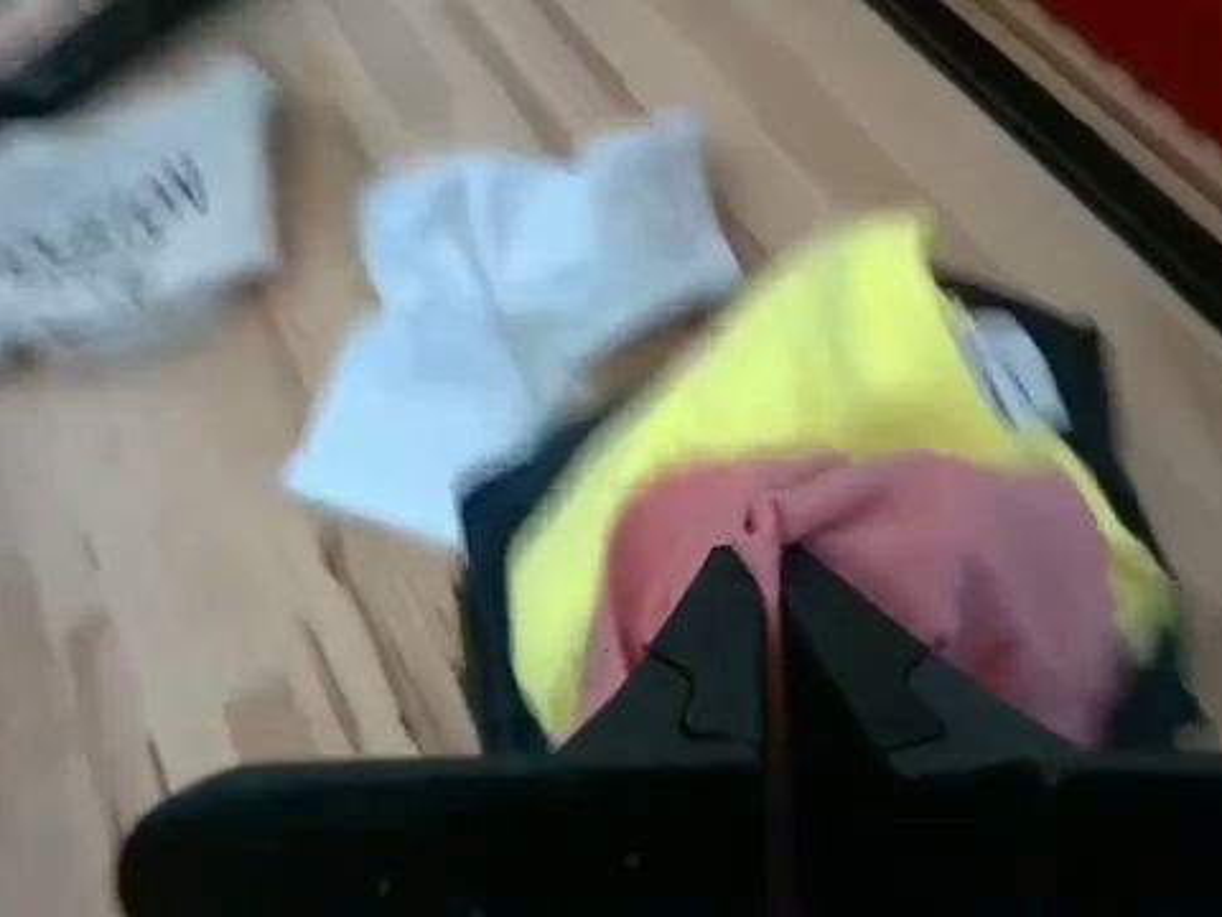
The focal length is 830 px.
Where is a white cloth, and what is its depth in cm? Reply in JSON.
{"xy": [540, 255], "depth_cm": 43.3}
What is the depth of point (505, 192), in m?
0.449
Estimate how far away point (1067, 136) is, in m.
0.428
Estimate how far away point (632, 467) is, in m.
0.280
